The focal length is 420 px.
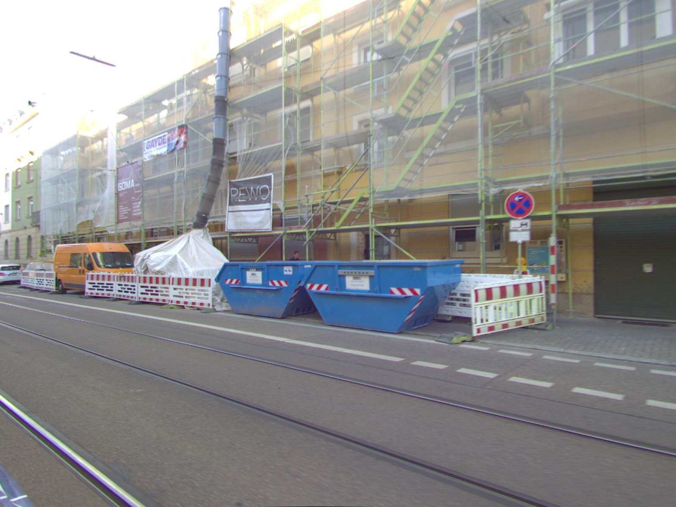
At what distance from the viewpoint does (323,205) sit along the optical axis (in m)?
15.4

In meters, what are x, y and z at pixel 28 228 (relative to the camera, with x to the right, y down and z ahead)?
(-28.84, -2.25, 37.89)

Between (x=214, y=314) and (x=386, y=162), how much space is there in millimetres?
6635

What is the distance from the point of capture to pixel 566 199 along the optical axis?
428 inches

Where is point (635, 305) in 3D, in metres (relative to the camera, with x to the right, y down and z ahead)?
(6.84, 1.16, 10.05)

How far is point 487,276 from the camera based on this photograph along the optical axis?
396 inches

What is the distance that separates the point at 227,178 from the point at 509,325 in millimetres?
13111

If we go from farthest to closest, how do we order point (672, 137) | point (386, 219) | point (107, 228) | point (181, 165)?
point (107, 228) > point (181, 165) > point (386, 219) > point (672, 137)

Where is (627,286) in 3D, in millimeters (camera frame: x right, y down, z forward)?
(6728, 744, 10145)

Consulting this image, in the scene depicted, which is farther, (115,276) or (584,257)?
(115,276)

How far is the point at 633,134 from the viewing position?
9988mm

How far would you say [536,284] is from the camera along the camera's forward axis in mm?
9062

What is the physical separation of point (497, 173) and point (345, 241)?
5.68m

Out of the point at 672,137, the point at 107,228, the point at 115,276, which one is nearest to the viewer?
the point at 672,137

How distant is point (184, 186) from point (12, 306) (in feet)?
32.1

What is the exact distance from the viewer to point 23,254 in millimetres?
38847

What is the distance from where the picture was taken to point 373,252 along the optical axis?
588 inches

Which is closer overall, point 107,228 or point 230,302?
point 230,302

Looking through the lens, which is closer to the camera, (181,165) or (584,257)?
(584,257)

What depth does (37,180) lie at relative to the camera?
36.5 metres

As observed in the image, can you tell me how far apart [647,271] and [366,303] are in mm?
6443

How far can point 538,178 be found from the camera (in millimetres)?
10979

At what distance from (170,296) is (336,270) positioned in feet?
22.9
